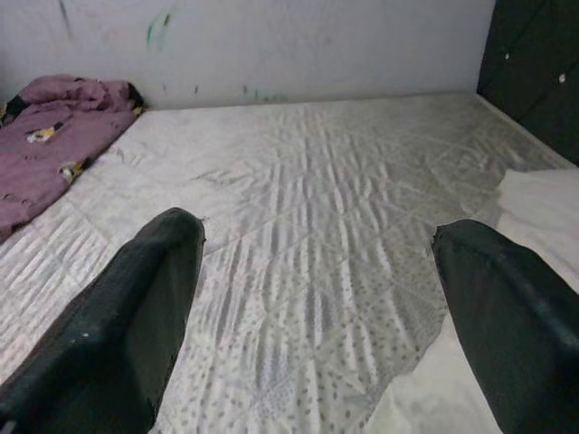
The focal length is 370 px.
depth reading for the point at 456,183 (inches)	33.2
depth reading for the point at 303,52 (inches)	50.1
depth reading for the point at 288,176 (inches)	36.1
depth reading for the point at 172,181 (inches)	37.0
